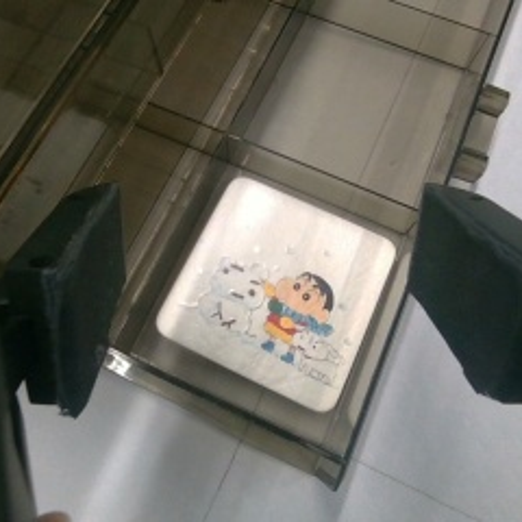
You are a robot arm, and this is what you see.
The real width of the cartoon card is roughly 6 centimeters.
